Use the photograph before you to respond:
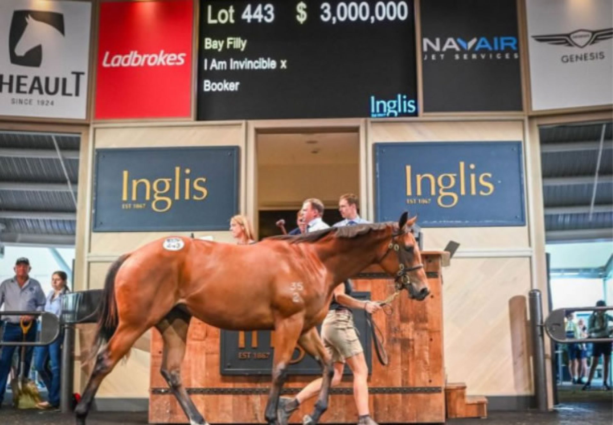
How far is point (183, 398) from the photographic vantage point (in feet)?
15.9

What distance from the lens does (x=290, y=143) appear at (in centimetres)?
951

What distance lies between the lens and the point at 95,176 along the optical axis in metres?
7.66

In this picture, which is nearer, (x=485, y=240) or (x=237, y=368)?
(x=237, y=368)

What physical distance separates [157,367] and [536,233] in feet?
13.4

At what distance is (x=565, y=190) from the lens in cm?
837

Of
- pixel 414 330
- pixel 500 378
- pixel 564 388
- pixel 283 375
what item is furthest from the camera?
pixel 564 388

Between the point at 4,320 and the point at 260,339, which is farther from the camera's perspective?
the point at 4,320

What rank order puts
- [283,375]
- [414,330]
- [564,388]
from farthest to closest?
[564,388], [414,330], [283,375]

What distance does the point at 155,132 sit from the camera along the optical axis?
771 cm

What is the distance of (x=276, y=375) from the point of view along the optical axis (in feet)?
15.0

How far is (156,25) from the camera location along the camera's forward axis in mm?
7918

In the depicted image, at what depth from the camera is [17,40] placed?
7727 mm

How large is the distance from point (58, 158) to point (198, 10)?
2495mm

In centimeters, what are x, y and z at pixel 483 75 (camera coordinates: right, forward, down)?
(190, 766, -147)

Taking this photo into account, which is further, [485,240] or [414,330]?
[485,240]

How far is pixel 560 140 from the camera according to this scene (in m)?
7.93

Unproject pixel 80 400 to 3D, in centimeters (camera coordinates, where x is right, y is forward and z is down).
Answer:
(-144, 457, 120)

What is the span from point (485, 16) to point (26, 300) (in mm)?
5871

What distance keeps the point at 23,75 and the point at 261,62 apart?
8.37 ft

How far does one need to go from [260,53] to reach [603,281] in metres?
5.67

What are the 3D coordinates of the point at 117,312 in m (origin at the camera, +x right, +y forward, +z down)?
(-1.25, 4.72, 0.66)

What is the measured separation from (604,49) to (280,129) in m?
3.48
